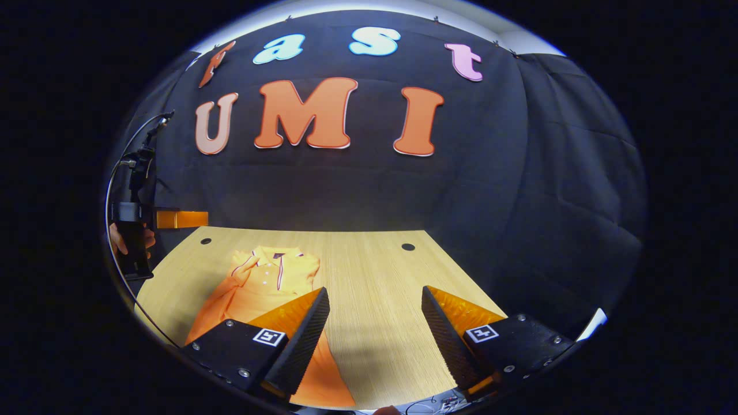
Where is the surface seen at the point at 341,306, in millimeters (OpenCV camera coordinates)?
(-65, 237, 358)

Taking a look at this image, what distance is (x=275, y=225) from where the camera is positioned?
2.295 ft

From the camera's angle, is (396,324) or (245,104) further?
(245,104)

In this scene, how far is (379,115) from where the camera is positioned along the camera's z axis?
548 mm

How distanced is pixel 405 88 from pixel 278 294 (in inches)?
31.35

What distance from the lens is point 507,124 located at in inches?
18.67

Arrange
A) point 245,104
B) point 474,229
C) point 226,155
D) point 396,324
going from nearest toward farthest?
point 396,324 → point 245,104 → point 226,155 → point 474,229

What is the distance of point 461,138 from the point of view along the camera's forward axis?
614 millimetres

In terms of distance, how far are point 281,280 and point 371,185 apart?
0.472 meters

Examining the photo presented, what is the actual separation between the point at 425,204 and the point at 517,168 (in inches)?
16.31

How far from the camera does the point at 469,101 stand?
533 mm

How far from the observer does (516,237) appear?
0.513m

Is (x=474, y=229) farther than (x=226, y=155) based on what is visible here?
Yes

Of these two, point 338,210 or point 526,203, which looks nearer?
point 526,203

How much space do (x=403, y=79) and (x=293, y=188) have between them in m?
0.607

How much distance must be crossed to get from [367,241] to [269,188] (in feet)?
1.438

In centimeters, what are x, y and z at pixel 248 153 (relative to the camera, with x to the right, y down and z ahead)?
(-44.7, -24.6, 54.4)

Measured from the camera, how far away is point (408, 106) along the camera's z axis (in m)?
0.538

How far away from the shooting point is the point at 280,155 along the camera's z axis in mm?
571

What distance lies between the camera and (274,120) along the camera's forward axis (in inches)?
19.70

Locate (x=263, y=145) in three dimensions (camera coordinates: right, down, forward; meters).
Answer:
(-0.379, -0.269, 0.538)

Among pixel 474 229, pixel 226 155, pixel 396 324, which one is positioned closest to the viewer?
pixel 396 324

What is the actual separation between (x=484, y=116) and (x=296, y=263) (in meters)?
0.904
